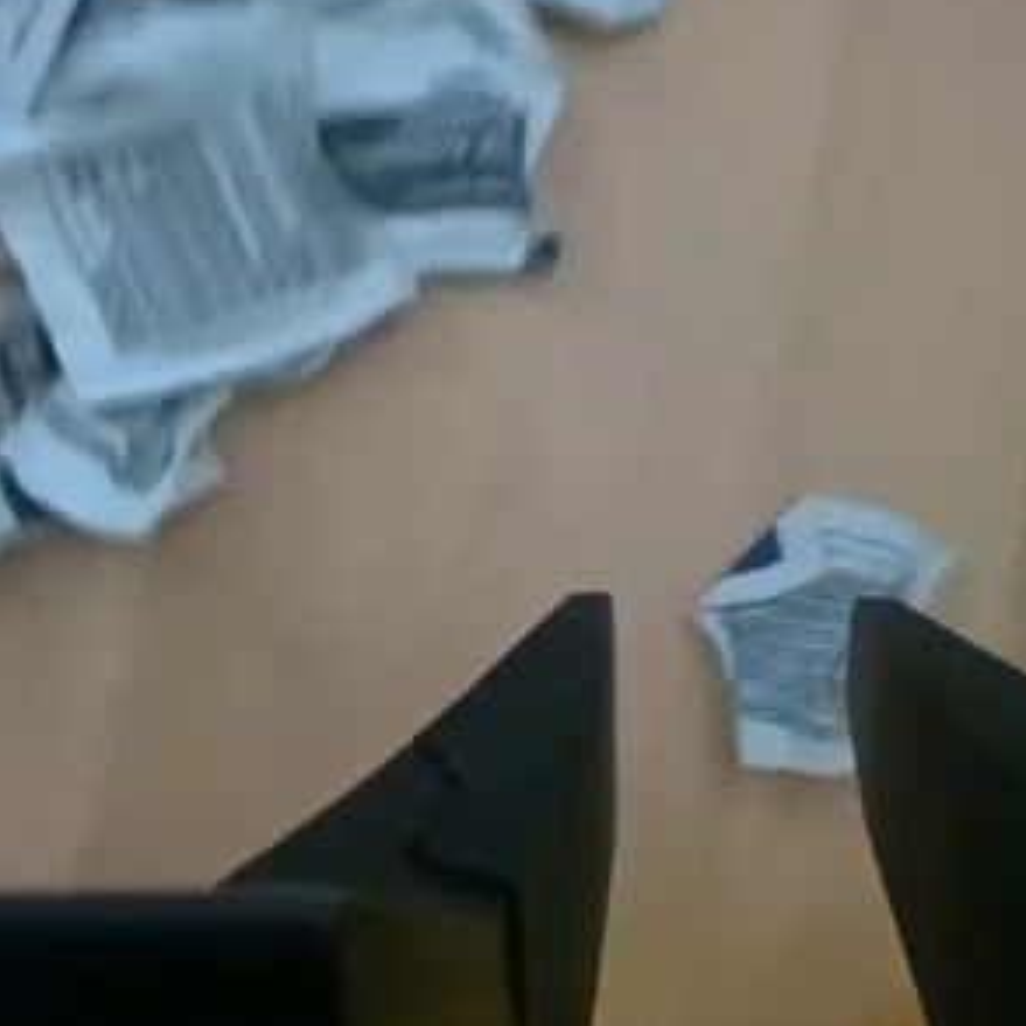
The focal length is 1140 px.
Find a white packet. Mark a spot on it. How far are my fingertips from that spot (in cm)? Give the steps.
Where the fingertips would meet: pixel (723, 665), depth ≈ 10.9 cm
White packet: pixel (838, 555), depth ≈ 19.5 cm
Forward = object depth - fingertip depth = 19.5 - 10.9 = 8.6 cm
Right of the fingertips ≈ 2.8 cm
Down from the fingertips ≈ -0.4 cm
Total distance = sqrt(forward^2 + right^2 + down^2) = sqrt(8.6^2 + 2.8^2 + (-0.4)^2) = 9.1 cm
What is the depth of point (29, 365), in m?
0.17
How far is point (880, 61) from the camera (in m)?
0.22
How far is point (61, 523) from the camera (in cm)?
16.5
